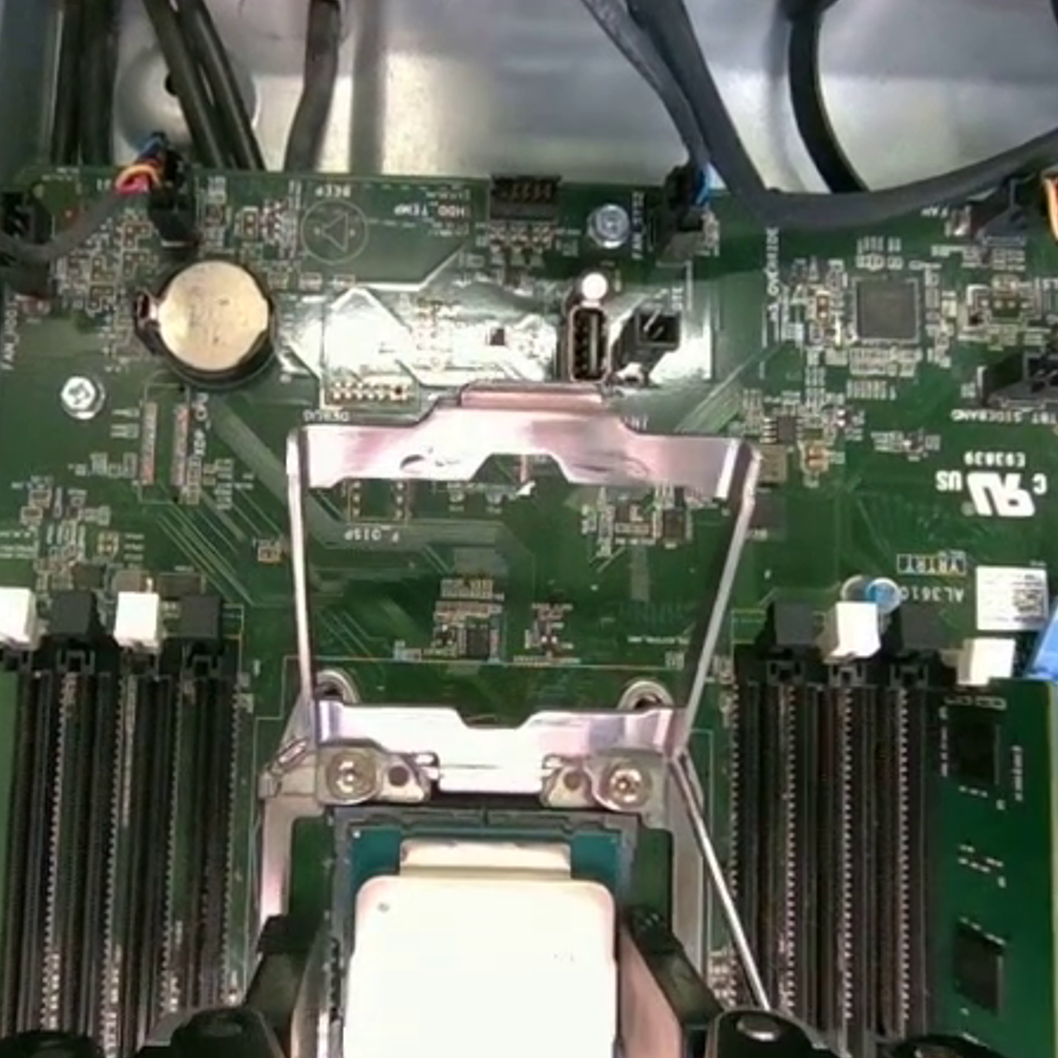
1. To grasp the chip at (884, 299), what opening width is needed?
about 0.012 meters
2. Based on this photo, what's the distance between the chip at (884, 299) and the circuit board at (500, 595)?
about 0.090 meters
